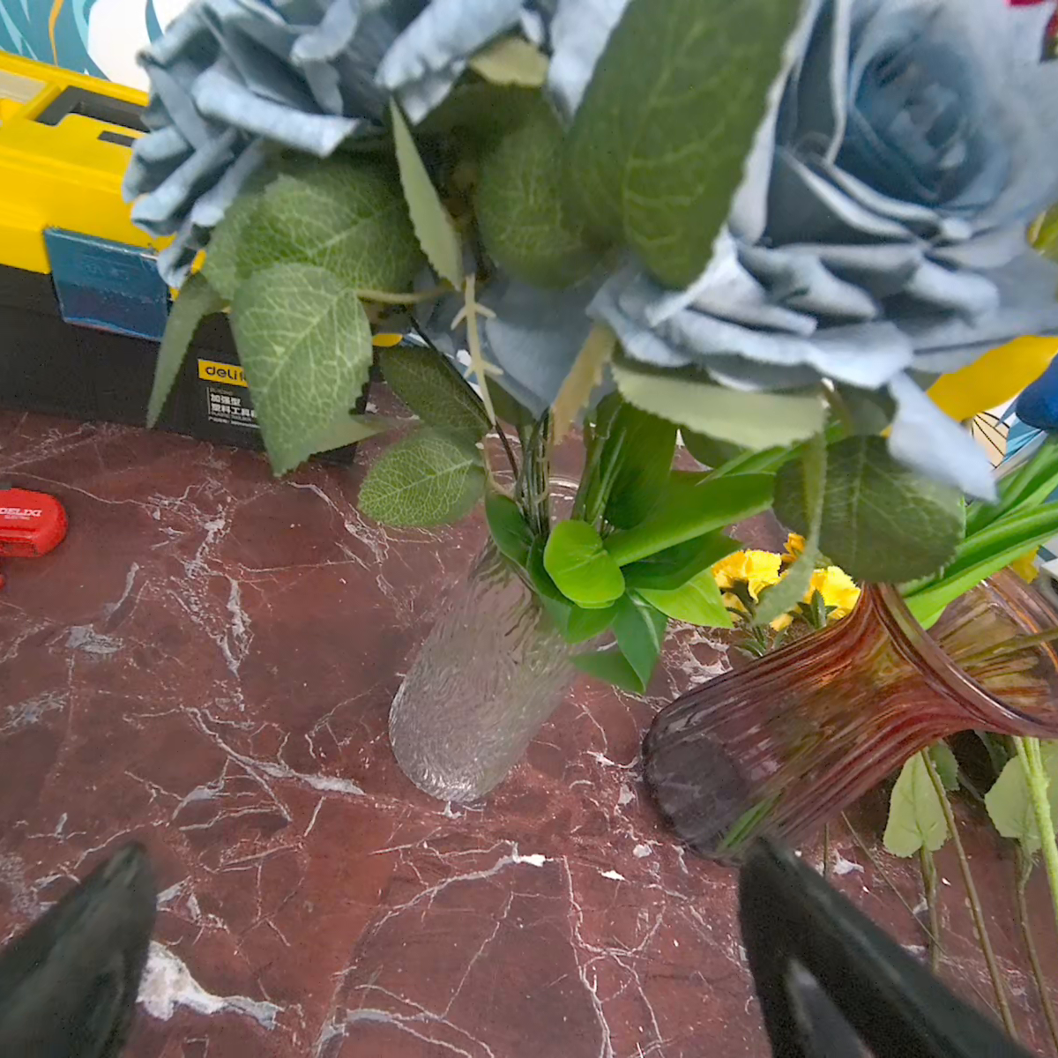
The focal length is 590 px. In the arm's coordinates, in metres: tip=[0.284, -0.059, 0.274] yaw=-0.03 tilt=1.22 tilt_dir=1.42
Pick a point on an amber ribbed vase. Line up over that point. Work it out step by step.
Amber ribbed vase: at (786, 736)
Where the gripper would land: (277, 1021)
Offset right in the picture: about 0.240 m
Offset up in the picture: about 0.109 m
Picture right, in the arm's axes = (cos(yaw), sin(yaw)) = (cos(-0.03), sin(-0.03)) = (1.000, -0.030)
Picture up, in the arm's axes = (-sin(yaw), cos(yaw)) = (0.030, 1.000)
Move = offset right * picture right + offset up * picture up = 0.240 * (1.000, -0.030) + 0.109 * (0.030, 1.000) = (0.243, 0.102) m
Goal = tip + move = (0.284, -0.059) + (0.243, 0.102) = (0.527, 0.043) m
Length of the move = sqrt(0.243^2 + 0.102^2) = 0.264 m
Already lined up (within 0.02 m)? 0.264 >= 0.02, so no
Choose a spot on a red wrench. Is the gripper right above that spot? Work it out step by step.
Red wrench: at (11, 523)
Where the gripper would land: (277, 1021)
Offset right in the picture: about -0.208 m
Offset up in the picture: about 0.227 m
Picture right, in the arm's axes = (cos(yaw), sin(yaw)) = (cos(-0.03), sin(-0.03)) = (1.000, -0.030)
Picture up, in the arm's axes = (-sin(yaw), cos(yaw)) = (0.030, 1.000)
Move = offset right * picture right + offset up * picture up = -0.208 * (1.000, -0.030) + 0.227 * (0.030, 1.000) = (-0.201, 0.233) m
Goal = tip + move = (0.284, -0.059) + (-0.201, 0.233) = (0.083, 0.174) m
Length of the move = sqrt((-0.201)^2 + 0.233^2) = 0.308 m
Lined up (within 0.02 m)? 0.308 >= 0.02, so no
